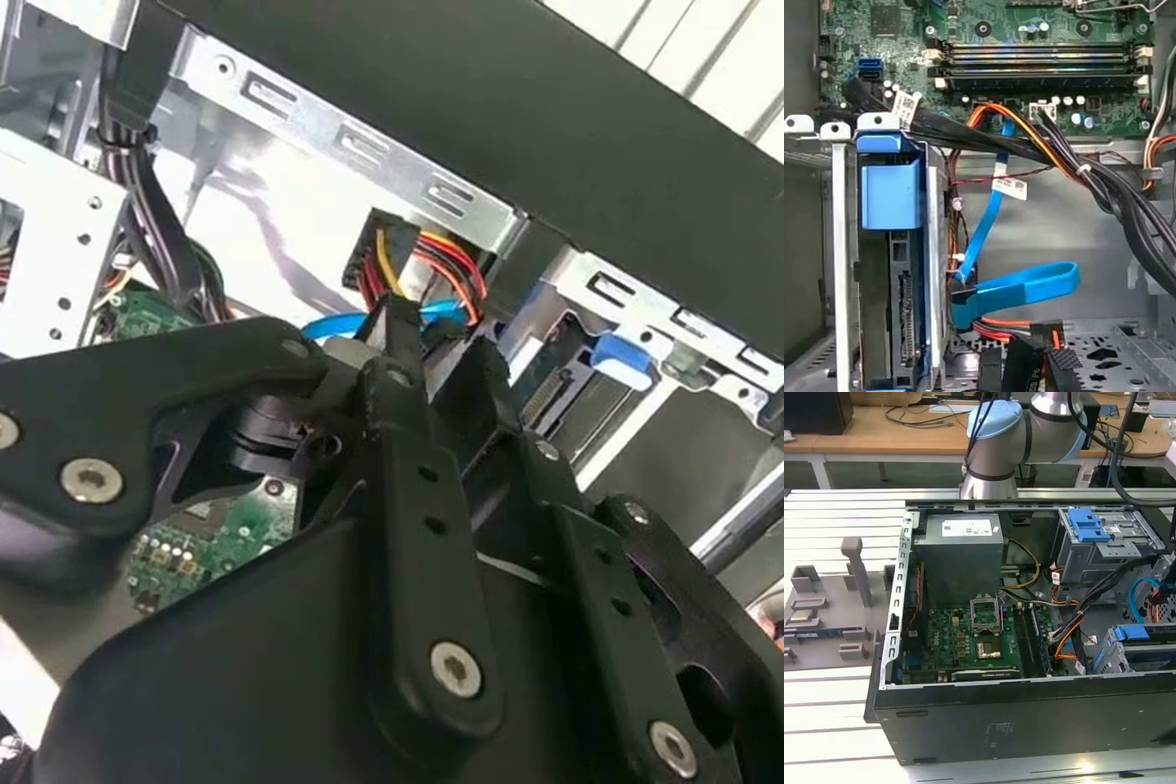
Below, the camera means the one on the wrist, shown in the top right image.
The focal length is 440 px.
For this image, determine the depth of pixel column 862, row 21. About 325 mm.
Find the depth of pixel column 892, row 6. 324 mm, roughly.
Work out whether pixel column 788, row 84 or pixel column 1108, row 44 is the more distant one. Pixel column 1108, row 44, I'd say.
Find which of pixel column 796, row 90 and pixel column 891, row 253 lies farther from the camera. Pixel column 796, row 90 is deeper.
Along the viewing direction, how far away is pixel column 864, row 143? It's about 177 mm away.
